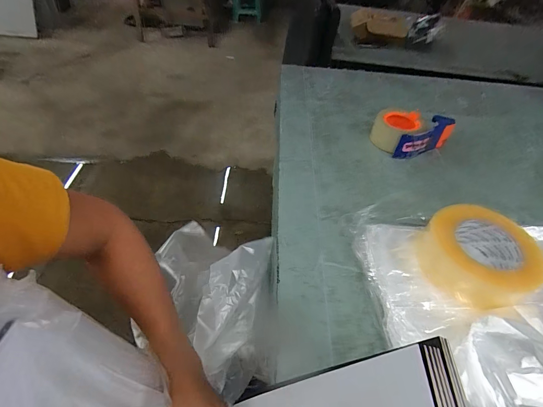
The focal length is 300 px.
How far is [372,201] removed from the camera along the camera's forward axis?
50.4 centimetres

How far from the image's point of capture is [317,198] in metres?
0.515

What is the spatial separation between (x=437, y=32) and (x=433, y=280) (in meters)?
1.617

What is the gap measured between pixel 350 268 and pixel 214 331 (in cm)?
20.4

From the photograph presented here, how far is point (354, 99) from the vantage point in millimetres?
800

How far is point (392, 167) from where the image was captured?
58.9 centimetres

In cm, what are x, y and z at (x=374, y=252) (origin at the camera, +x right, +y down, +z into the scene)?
(13.9, 6.7, 40.2)

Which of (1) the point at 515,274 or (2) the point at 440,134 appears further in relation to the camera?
(2) the point at 440,134

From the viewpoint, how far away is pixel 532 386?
285 millimetres

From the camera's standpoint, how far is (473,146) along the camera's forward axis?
664 millimetres

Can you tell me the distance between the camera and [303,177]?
1.807ft

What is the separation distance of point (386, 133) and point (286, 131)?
20.7 centimetres

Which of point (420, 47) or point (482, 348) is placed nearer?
point (482, 348)

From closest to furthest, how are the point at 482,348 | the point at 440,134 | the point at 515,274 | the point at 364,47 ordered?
1. the point at 482,348
2. the point at 515,274
3. the point at 440,134
4. the point at 364,47

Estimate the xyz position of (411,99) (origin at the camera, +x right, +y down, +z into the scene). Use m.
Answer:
(0.399, -0.295, 0.843)

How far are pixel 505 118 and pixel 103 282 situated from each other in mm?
962

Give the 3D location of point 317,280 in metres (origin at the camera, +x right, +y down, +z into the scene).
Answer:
(0.062, 0.105, 0.403)

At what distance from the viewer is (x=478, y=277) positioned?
0.376 m

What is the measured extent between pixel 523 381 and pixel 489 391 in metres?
0.033

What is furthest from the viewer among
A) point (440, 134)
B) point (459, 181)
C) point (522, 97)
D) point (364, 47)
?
point (364, 47)

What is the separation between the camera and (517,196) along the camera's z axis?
556mm

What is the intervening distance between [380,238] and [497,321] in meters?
0.156

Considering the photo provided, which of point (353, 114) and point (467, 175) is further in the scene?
point (353, 114)
